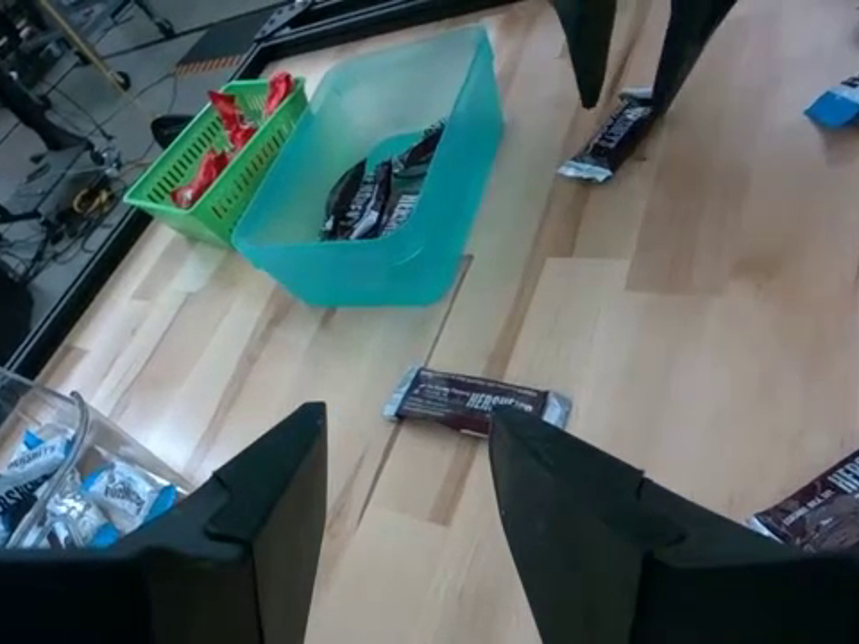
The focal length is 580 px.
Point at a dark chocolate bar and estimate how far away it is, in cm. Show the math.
Pixel: (450, 399)
Endpoints: (472, 433), (483, 378)
Apparent size = √((483 − 472)² + (433 − 378)²) = 56 px
Actual size ≈ 2.8 cm
Distance = focal length × actual size / apparent size = 580 × 2.8 / 56 = 29.0 cm
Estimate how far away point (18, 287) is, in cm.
261.4
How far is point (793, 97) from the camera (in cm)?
30.1
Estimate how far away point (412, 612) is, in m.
0.240
